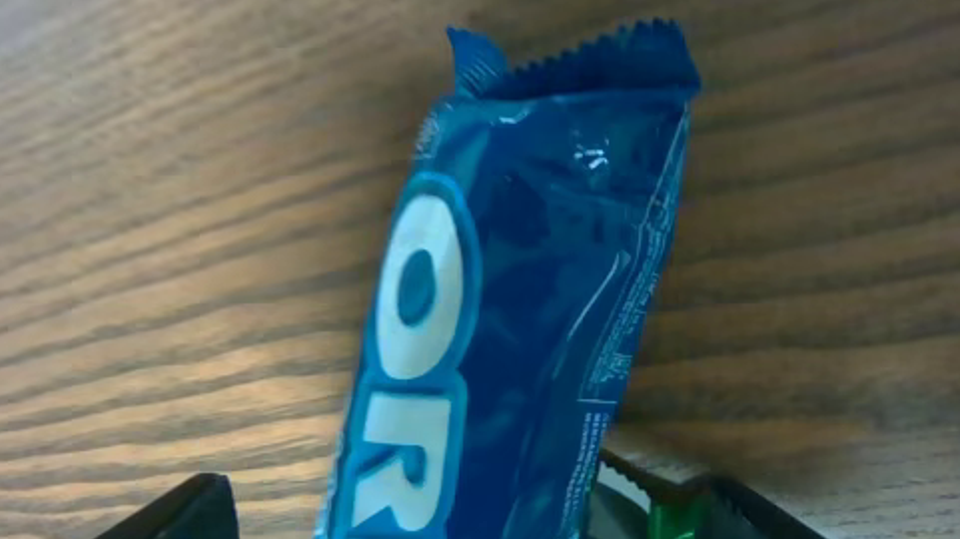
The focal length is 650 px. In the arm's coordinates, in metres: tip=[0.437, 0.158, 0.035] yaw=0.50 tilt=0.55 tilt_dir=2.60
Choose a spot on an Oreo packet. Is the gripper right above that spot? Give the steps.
Oreo packet: at (513, 320)
Spot straight below the gripper: (460, 501)
Gap right in the image ≈ 0.008 m
Gap up in the image ≈ 0.027 m
Image right, in the arm's axes = (cos(yaw), sin(yaw)) = (cos(0.50), sin(0.50)) = (0.878, 0.479)
Image up, in the arm's axes = (-sin(yaw), cos(yaw)) = (-0.479, 0.878)
Move = gap right × image right + gap up × image up = 0.008 × (0.878, 0.479) + 0.027 × (-0.479, 0.878) = (-0.006, 0.028) m
Target = tip + move = (0.437, 0.158) + (-0.006, 0.028) = (0.431, 0.186) m
Distance to move = √((-0.006)² + 0.028²) = 0.029 m
Lined up (within 0.02 m)? 0.029 ≥ 0.02, so no
